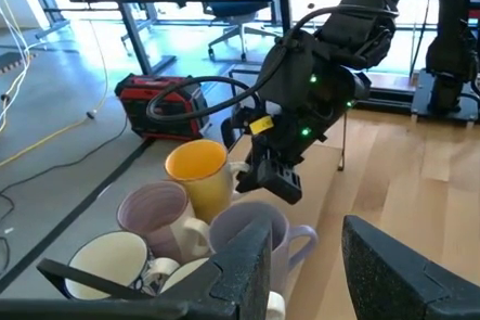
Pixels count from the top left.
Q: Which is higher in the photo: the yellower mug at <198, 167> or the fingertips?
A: In the photo, the yellower mug at <198, 167> appears higher than the fingertips.
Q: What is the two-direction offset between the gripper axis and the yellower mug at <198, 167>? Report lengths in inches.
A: Aligning the claw with the yellower mug at <198, 167> in the end effector's frame takes 4.5 inches left and 4.4 inches down.
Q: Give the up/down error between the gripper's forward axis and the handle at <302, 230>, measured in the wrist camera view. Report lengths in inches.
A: A correction of 5.6 inches down.
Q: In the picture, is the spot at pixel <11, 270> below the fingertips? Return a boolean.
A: True.
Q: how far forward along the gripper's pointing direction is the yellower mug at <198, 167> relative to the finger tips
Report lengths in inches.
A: Still 14.4 inches.
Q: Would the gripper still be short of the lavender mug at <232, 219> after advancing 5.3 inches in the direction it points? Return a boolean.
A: True
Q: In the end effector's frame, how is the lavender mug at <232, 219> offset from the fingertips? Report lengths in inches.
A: Shift 2.3 inches left, 5.5 inches down and 10.4 inches forward.
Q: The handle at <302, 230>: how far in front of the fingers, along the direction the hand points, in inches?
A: 9.7 inches.
